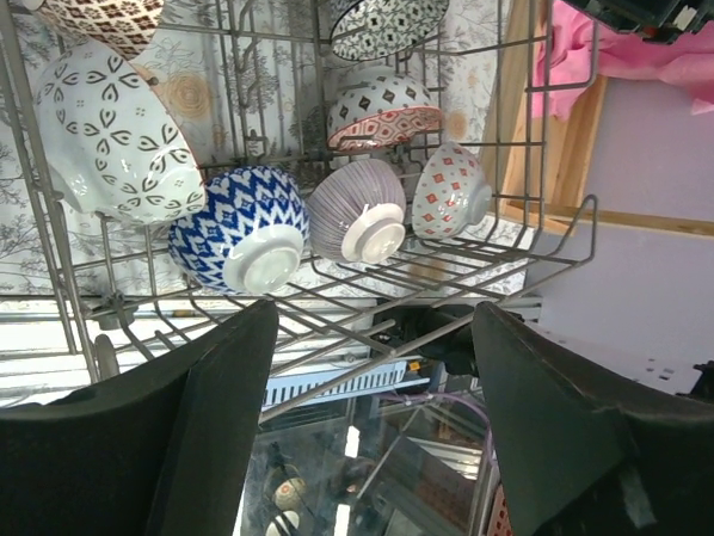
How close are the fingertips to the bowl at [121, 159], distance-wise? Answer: About 18.1 centimetres.
